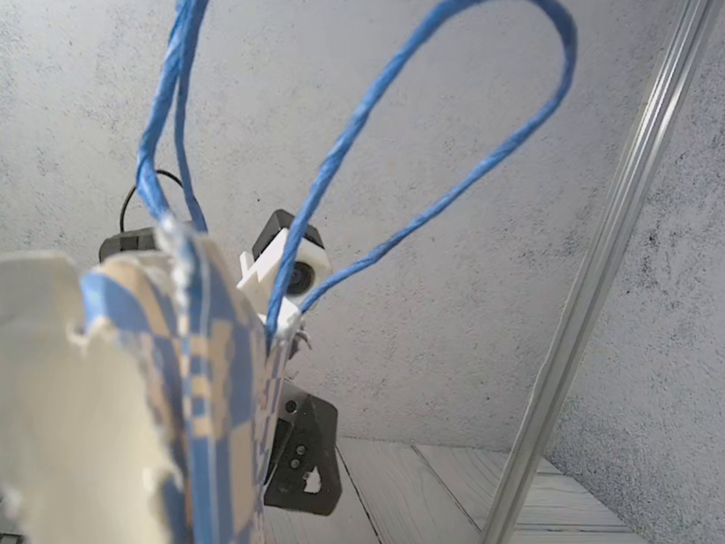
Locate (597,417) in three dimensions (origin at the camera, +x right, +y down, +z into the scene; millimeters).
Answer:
(294, 183, 832)

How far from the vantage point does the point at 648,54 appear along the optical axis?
83.5cm

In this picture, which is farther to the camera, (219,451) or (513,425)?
(513,425)

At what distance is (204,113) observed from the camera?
0.684m

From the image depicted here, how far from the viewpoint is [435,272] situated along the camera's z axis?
821 millimetres

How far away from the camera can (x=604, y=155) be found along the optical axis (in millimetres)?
851

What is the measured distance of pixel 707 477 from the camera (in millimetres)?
702

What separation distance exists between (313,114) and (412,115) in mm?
118

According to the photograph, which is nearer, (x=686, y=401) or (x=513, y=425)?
(x=686, y=401)

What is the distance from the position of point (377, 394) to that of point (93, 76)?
0.516m

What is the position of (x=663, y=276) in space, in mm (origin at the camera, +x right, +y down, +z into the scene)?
(340, 16, 804)

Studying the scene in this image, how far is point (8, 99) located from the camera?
618 mm

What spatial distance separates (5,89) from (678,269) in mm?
779

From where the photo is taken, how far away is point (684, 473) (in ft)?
2.369

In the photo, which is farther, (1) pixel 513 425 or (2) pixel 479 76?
(1) pixel 513 425

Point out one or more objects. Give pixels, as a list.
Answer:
- paper [90, 475]

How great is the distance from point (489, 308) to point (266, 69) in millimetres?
408

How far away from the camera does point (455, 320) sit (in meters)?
0.846
